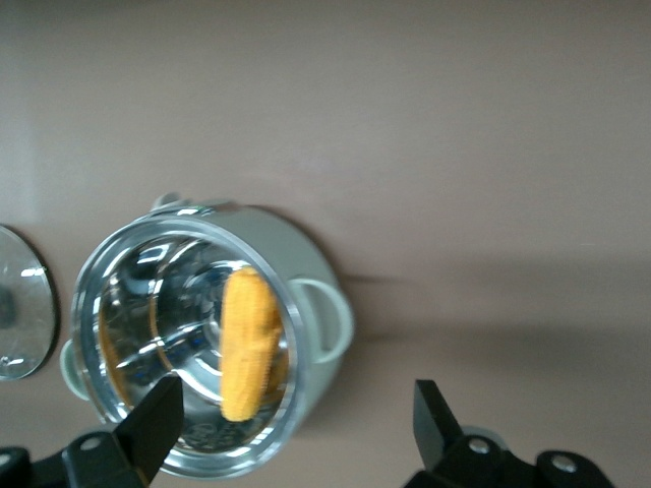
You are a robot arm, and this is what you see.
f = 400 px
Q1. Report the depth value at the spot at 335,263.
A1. 42.9 cm

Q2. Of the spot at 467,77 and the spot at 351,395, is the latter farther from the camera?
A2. yes

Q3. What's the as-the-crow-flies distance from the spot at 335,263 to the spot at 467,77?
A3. 22.7 cm

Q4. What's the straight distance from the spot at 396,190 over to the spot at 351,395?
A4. 23.3 cm

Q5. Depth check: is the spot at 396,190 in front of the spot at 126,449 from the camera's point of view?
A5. no

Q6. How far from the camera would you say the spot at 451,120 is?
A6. 38.2 cm

